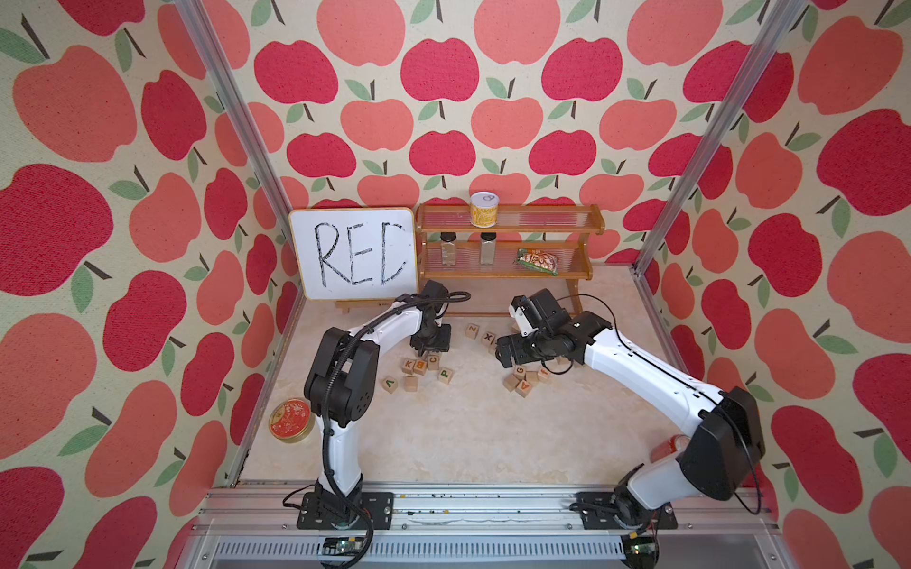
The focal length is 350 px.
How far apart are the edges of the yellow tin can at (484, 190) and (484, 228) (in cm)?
9.9
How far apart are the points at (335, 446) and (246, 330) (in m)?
0.51
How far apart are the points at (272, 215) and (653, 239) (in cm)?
122.0
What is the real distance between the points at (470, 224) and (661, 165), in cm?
57.7
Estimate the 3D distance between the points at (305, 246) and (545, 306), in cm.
71.7
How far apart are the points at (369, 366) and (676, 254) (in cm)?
100.7
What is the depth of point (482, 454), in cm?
83.6
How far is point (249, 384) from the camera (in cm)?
90.7
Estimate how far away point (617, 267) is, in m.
1.24
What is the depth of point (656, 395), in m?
0.48
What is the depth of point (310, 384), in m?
0.54
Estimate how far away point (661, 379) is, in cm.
48.5
